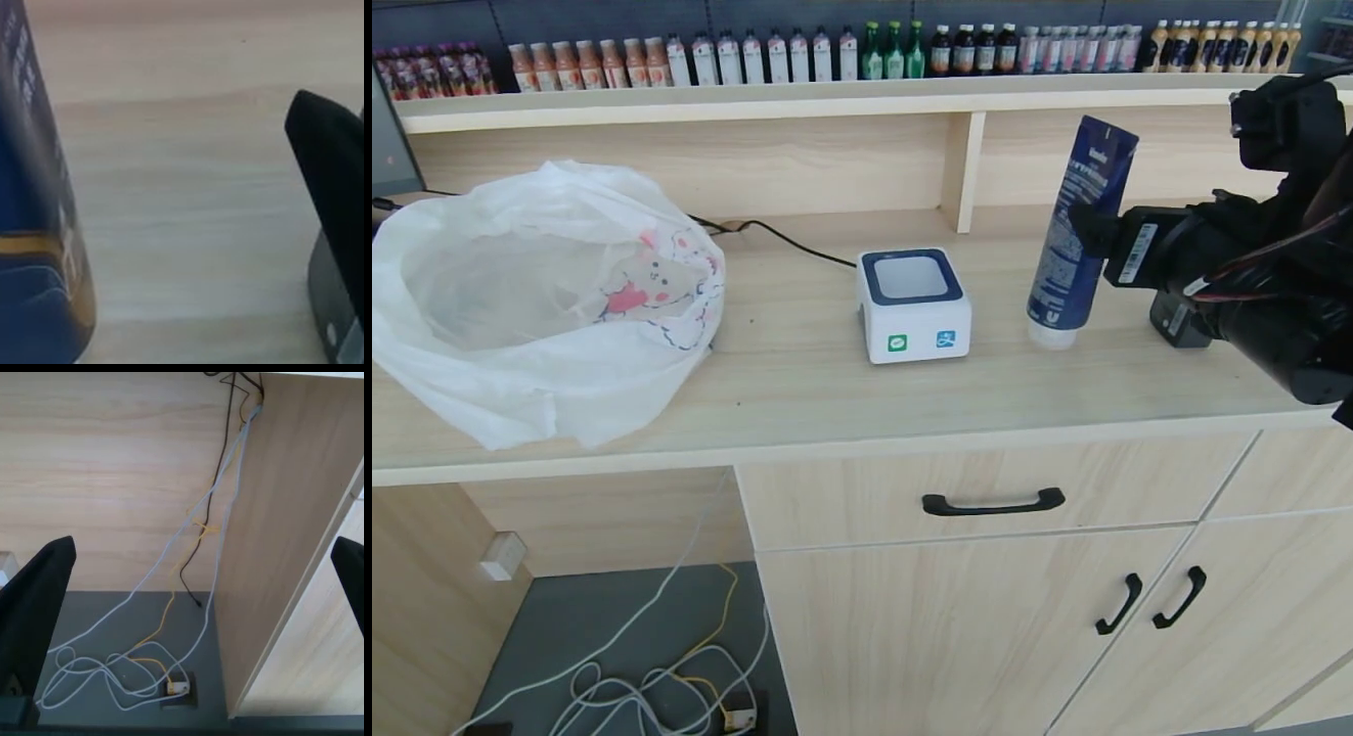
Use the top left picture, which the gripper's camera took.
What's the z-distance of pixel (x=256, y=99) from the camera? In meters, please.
Maybe 0.343 meters.
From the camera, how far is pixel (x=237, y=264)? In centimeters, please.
I'd estimate 26.6 centimeters.
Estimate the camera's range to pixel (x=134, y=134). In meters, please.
About 0.315 meters.
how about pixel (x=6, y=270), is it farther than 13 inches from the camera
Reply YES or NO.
NO
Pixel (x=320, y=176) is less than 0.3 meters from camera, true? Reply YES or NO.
YES
